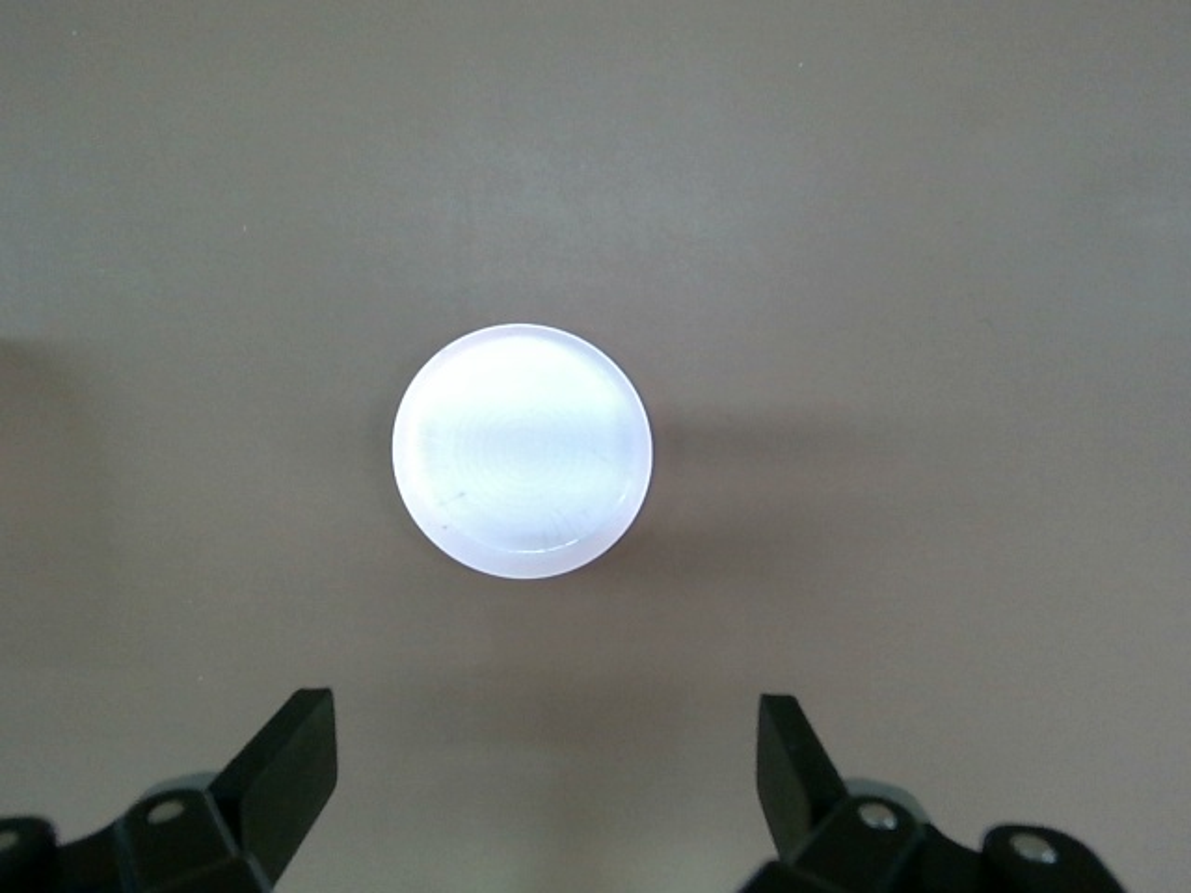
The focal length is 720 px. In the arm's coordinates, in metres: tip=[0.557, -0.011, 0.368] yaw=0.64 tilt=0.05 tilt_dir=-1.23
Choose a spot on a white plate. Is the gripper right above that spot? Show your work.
White plate: pixel (521, 451)
Going straight down, the gripper lands at: (587, 450)
Error right in the picture ≈ -0.047 m
Error up in the picture ≈ 0.000 m
Picture right, in the arm's axes = (cos(yaw), sin(yaw)) = (cos(0.64), sin(0.64)) = (0.802, 0.597)
Picture up, in the arm's axes = (-sin(yaw), cos(yaw)) = (-0.597, 0.802)
Move = error right × picture right + error up × picture up = -0.047 × (0.802, 0.597) + 0.000 × (-0.597, 0.802) = (-0.038, -0.028) m
Goal = tip + move = (0.557, -0.011) + (-0.038, -0.028) = (0.519, -0.039) m
Length of the move = √((-0.038)² + (-0.028)²) = 0.047 m
Lined up (within 0.02 m)? 0.047 ≥ 0.02, so no
